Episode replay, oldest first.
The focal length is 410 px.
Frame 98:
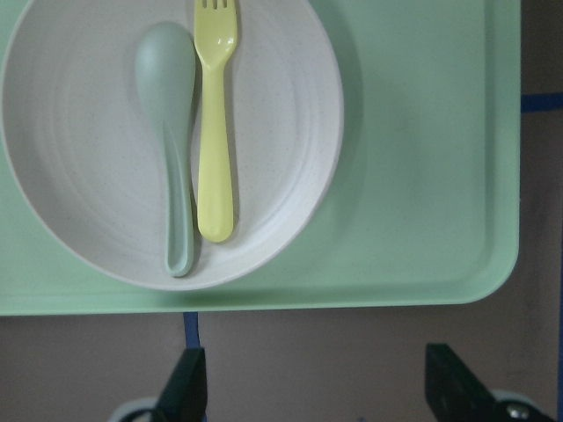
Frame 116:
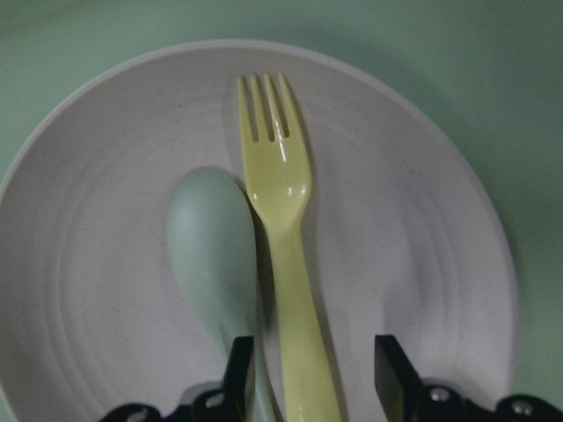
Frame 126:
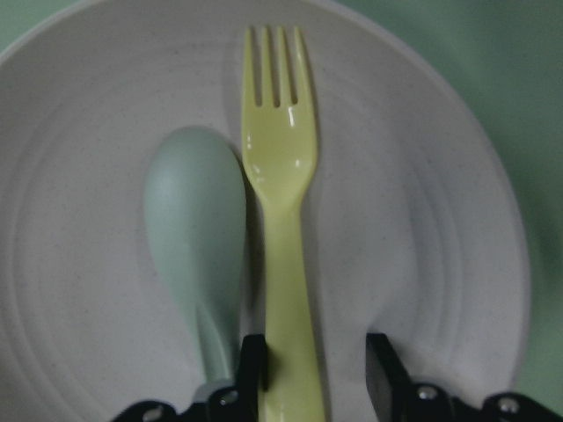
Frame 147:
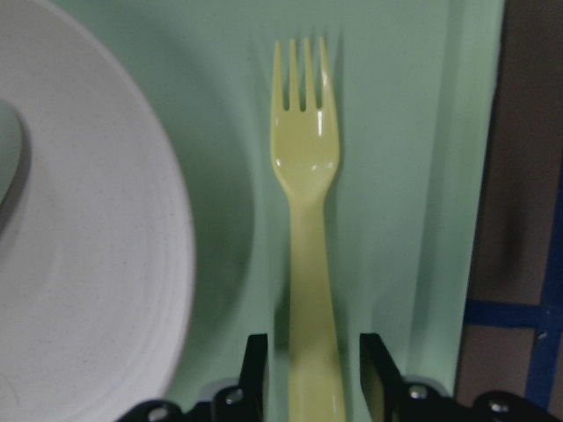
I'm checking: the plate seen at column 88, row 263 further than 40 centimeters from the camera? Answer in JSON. {"estimate": false}
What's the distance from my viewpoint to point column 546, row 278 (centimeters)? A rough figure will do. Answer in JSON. {"estimate_cm": 15}
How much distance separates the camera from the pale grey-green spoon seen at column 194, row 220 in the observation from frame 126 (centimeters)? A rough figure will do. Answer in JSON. {"estimate_cm": 14}
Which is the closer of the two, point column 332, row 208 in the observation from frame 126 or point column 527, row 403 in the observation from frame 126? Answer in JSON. {"estimate": "point column 527, row 403 in the observation from frame 126"}
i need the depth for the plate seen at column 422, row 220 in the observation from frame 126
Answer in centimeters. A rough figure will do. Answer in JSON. {"estimate_cm": 14}
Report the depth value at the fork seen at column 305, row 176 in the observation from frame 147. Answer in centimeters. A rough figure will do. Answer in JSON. {"estimate_cm": 16}
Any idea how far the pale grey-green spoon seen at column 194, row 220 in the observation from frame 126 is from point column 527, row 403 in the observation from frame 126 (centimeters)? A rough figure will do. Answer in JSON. {"estimate_cm": 11}
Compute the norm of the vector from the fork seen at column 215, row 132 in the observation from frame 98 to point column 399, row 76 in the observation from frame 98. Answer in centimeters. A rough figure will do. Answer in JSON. {"estimate_cm": 11}
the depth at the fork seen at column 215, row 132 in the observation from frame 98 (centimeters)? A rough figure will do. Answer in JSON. {"estimate_cm": 24}
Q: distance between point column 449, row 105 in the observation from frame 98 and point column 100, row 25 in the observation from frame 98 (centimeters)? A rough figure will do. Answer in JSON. {"estimate_cm": 21}
